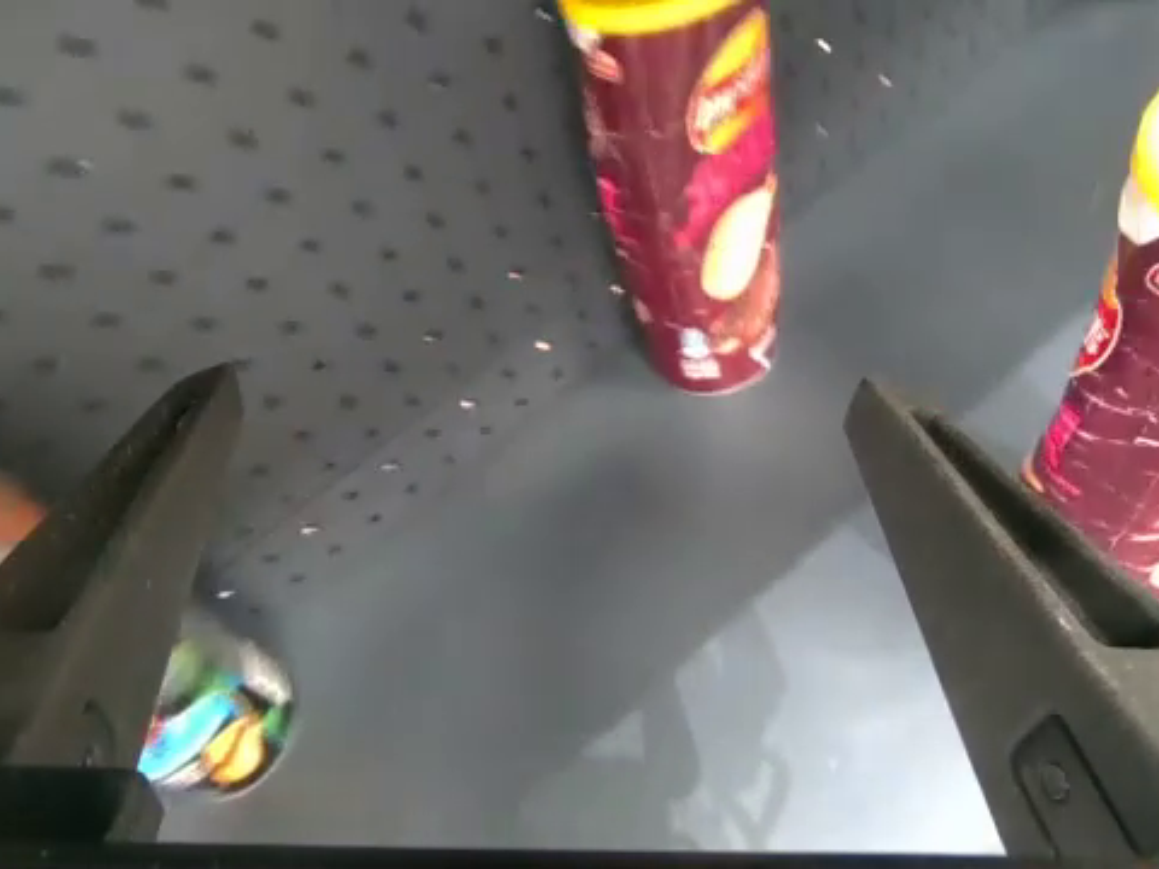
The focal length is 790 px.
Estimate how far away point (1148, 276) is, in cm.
15.7
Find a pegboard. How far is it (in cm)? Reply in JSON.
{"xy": [63, 196], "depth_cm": 24.2}
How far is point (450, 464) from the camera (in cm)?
41.3
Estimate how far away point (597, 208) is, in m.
0.37
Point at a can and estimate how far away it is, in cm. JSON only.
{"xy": [677, 51], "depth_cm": 25.9}
